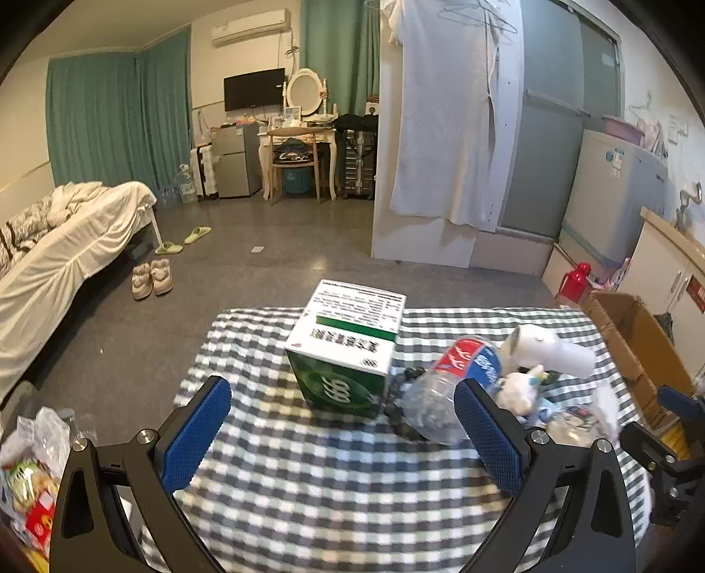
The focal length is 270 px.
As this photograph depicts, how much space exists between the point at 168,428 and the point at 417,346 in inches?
10.38

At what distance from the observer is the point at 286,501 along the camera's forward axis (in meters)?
0.168

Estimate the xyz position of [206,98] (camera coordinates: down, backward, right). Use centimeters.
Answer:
(-239.8, -221.8, -158.6)

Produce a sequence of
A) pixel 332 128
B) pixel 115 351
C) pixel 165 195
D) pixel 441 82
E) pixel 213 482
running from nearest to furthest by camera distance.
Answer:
pixel 213 482
pixel 441 82
pixel 115 351
pixel 332 128
pixel 165 195

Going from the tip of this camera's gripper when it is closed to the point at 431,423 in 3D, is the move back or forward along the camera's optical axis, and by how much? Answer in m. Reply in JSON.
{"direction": "forward", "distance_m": 0.053}

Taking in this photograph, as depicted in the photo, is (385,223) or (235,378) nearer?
(235,378)

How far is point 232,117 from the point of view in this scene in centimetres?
235.4

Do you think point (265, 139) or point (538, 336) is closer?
point (538, 336)

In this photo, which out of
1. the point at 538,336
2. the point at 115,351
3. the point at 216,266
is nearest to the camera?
the point at 538,336

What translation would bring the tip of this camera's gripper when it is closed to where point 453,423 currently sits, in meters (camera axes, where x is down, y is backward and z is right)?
(0.055, -0.045, 0.083)

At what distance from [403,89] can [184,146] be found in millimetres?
3042

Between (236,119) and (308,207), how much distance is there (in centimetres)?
150.4

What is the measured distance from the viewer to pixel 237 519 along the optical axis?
147mm

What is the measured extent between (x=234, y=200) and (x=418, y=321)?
9.097 feet

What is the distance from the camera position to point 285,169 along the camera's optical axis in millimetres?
2437

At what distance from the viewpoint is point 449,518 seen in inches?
6.08

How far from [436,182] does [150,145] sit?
3.775m

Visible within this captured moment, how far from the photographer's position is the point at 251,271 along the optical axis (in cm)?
146.4

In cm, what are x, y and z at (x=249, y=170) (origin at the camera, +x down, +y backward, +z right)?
(-137.2, -247.7, -96.5)

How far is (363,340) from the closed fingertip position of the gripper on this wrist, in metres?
0.060

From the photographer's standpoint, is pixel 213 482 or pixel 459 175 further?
pixel 459 175

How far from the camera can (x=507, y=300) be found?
1.276m

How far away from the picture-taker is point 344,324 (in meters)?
0.198

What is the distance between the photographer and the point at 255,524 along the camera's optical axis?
0.147 metres

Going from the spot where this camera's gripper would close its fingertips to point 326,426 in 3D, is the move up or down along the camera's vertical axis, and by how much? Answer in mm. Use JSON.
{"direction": "down", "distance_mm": 75}

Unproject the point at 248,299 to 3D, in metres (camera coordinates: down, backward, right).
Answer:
(-0.013, -1.271, -0.455)

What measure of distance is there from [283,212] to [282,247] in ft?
2.228
